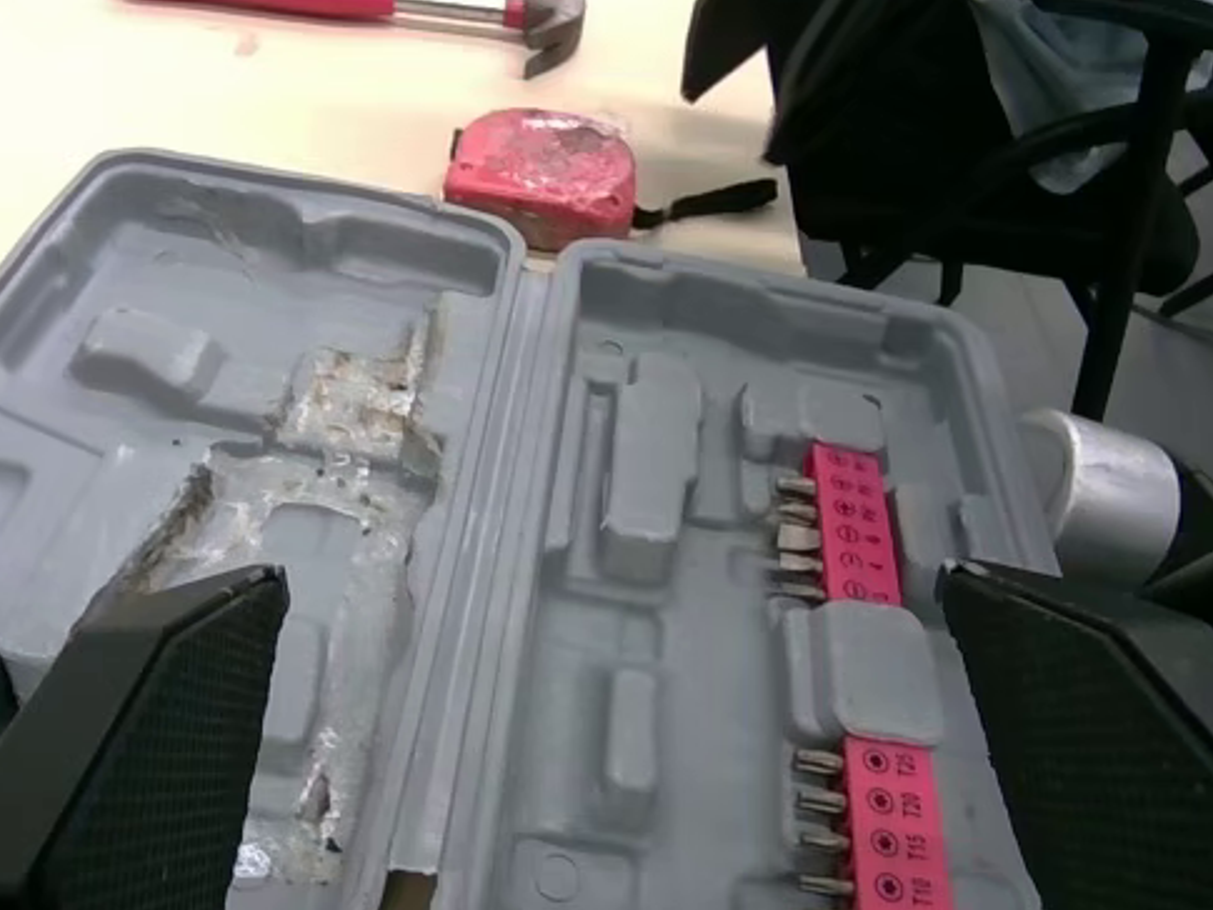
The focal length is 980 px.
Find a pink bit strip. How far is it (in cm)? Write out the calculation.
Location: (861, 751)
Edges: (854, 878), (946, 870)
Apparent span = √((946 − 854)² + (878 − 870)²) = 92 px
Real span ≈ 1.6 cm
Depth = focal length × real span / apparent span = 980 × 1.6 / 92 = 17.0 cm
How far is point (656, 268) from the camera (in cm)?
26.2
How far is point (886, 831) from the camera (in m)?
0.168
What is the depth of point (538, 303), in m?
0.253
